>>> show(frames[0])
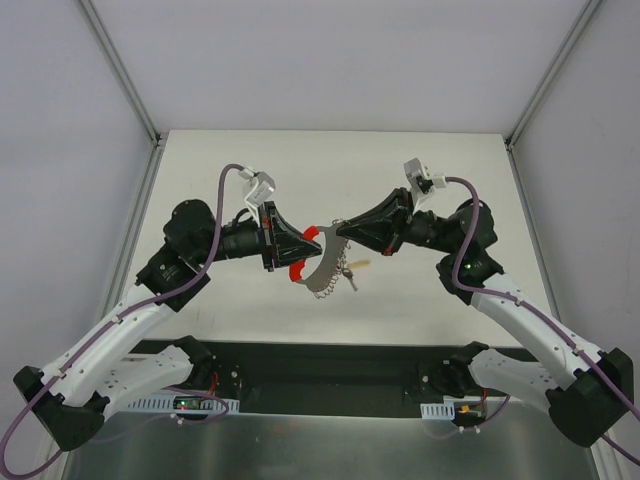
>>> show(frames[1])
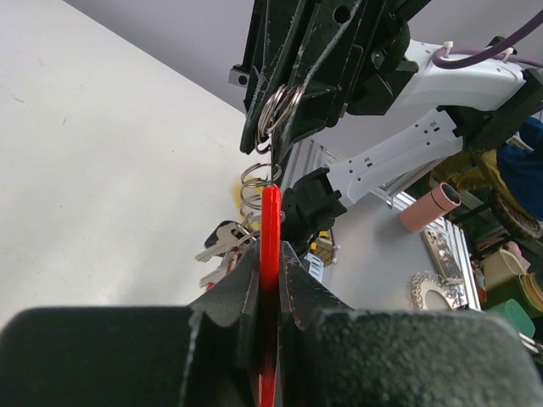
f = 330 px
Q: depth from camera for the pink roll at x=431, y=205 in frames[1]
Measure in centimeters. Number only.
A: 79.0
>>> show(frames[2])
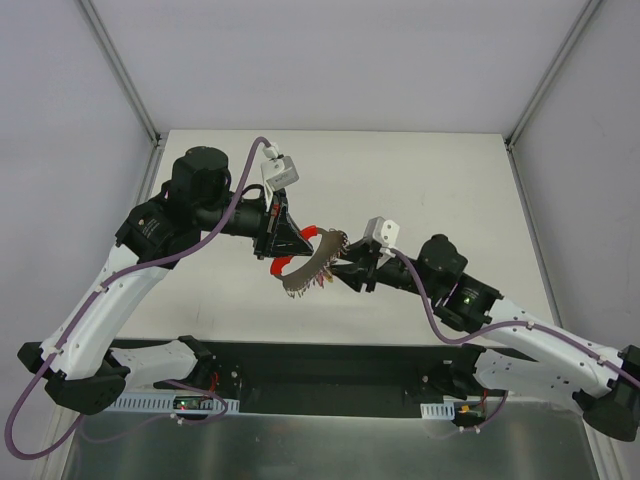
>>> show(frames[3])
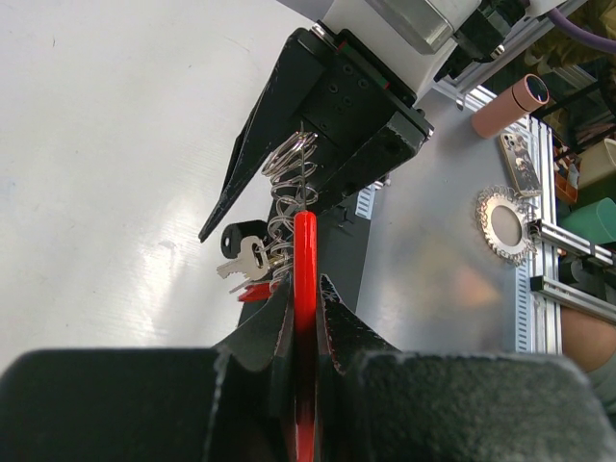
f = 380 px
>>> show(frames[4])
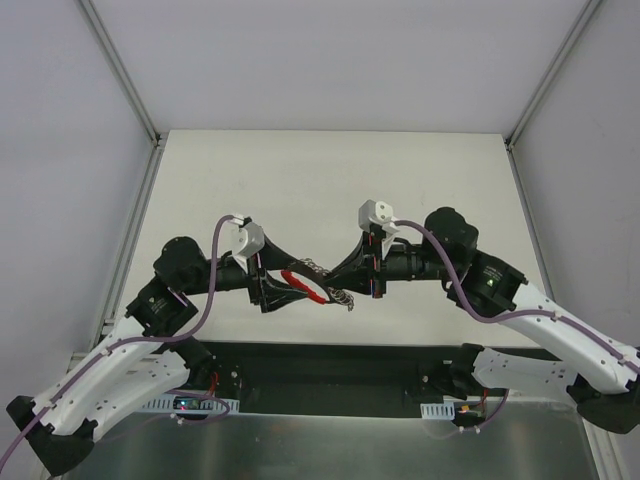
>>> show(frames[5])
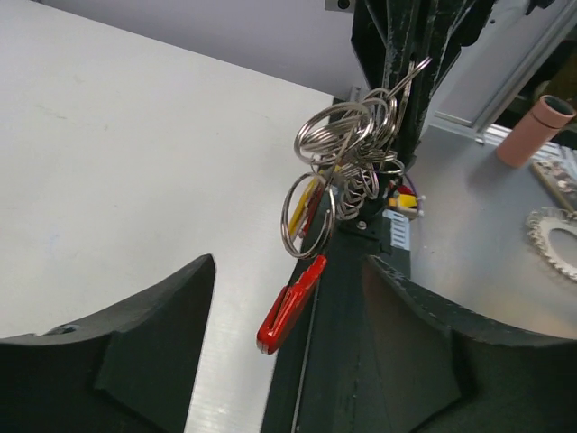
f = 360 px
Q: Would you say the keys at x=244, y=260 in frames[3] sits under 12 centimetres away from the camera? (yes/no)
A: no
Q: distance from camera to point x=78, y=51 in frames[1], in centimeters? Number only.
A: 62.2
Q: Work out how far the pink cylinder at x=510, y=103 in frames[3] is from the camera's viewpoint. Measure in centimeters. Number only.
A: 73.0
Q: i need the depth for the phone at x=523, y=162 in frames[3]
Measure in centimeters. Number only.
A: 83.1
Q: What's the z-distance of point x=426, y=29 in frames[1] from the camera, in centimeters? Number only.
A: 61.4
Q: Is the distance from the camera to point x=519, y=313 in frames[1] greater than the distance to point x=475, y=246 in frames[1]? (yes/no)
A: no
